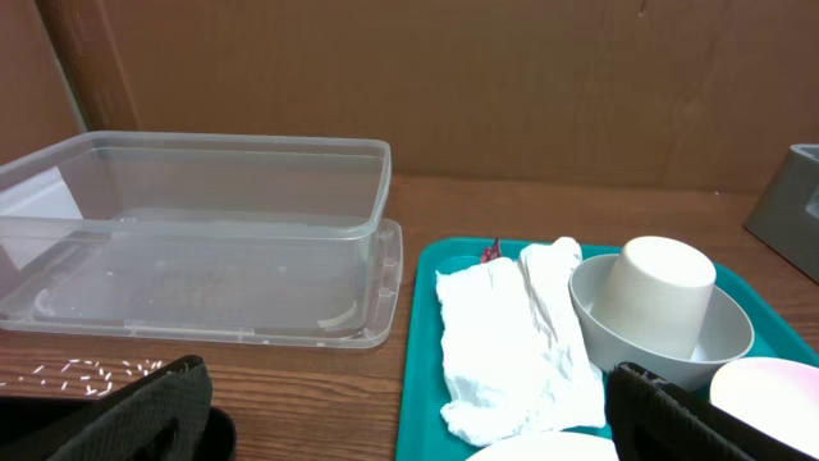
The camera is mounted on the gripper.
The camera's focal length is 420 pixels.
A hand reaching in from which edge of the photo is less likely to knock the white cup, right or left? left
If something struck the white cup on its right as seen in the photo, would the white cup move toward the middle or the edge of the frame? the middle
